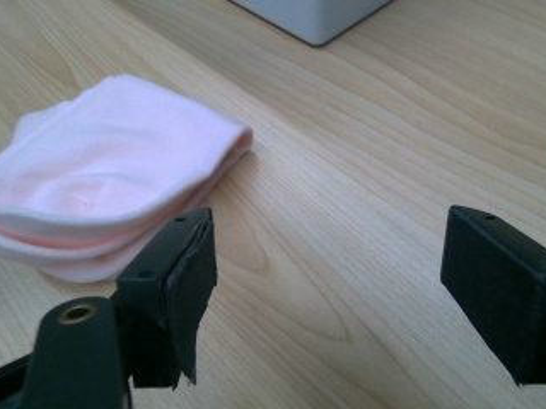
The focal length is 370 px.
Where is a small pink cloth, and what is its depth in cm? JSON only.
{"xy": [113, 161], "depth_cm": 15.0}
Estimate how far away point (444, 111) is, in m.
0.185
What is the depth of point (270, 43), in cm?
21.7
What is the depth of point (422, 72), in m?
0.200
